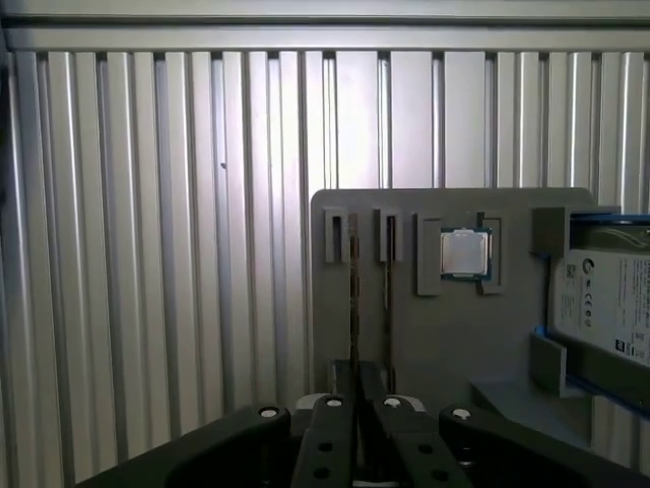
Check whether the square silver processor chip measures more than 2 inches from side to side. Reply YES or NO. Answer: NO
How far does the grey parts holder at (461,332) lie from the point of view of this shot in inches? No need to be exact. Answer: 11 inches
